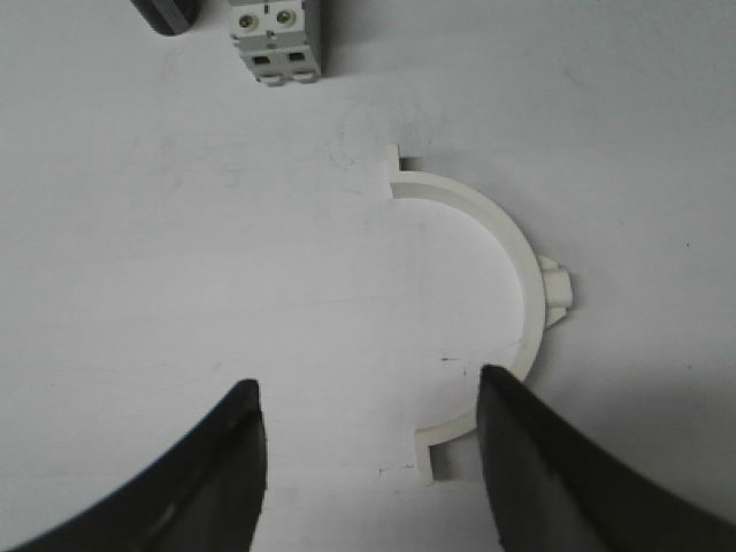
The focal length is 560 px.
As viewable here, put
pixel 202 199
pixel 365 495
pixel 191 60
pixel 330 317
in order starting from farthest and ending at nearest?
pixel 191 60
pixel 202 199
pixel 330 317
pixel 365 495

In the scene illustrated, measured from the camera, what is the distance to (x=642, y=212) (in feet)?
0.86

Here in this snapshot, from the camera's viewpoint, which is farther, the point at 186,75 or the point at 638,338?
the point at 186,75

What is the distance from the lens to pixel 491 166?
27.6 centimetres

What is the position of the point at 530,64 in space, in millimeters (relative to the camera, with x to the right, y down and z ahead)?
(84, -99, 287)

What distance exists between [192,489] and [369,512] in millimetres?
190

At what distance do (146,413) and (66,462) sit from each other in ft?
0.14

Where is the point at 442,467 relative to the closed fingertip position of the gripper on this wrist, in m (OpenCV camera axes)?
(0.031, 0.057, 0.131)

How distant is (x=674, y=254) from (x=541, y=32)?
0.13 metres

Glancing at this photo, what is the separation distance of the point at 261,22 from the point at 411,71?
0.08m

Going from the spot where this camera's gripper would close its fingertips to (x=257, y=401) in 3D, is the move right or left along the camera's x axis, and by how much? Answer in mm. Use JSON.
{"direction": "left", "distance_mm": 23}

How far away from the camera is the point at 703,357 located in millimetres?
245

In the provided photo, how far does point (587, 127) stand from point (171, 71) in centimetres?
21.9

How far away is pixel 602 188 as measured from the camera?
267mm

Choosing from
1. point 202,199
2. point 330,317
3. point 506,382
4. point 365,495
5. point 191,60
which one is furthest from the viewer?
point 191,60

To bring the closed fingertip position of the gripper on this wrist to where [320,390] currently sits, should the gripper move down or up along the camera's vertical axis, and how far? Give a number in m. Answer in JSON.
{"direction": "down", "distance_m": 0.027}

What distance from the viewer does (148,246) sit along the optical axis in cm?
28.8

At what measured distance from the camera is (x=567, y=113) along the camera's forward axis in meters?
0.28

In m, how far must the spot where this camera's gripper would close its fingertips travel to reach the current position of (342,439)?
0.15

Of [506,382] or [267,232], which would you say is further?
[267,232]

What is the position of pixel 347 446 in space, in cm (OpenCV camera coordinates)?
(-0.7, 8.2, 25.4)

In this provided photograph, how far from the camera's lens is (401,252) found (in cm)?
27.1

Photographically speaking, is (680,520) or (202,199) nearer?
(680,520)

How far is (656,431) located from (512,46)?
19.4 centimetres

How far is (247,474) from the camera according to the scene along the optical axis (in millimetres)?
98

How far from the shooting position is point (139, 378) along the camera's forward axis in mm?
273

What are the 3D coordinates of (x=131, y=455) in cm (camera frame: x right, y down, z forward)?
(-10.8, 9.0, 26.5)
